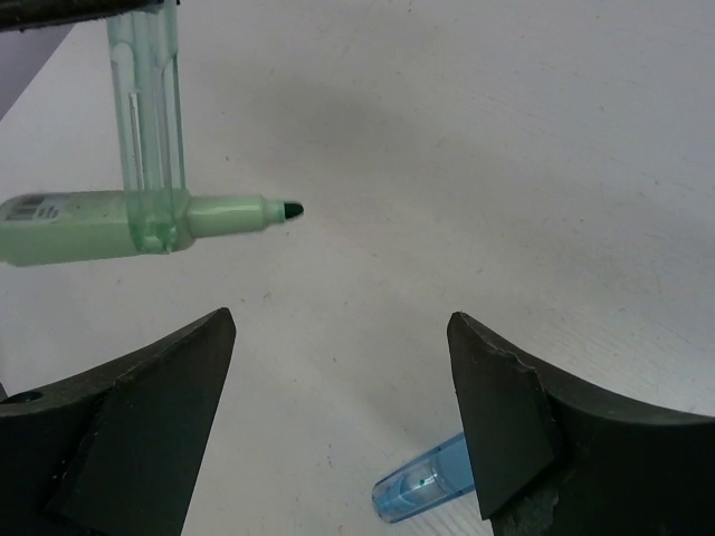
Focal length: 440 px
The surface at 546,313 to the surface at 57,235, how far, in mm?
The distance is about 211 mm.
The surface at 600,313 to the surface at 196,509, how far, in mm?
The distance is about 257 mm.
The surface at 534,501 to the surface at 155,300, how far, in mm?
The distance is about 310 mm.
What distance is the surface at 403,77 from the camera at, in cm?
It's roughly 30.5 cm from the lens.
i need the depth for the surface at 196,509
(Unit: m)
That's 0.265 m.
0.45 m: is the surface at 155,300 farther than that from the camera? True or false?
false
